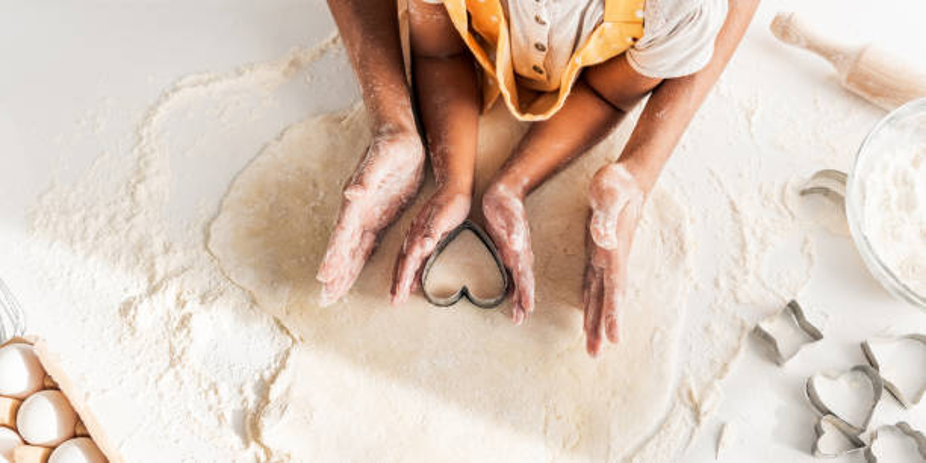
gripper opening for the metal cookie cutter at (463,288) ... 7 centimetres
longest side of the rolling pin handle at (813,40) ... 9 centimetres
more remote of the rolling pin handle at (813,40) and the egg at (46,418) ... the rolling pin handle
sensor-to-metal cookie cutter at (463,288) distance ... 92 centimetres
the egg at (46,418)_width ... 4 centimetres
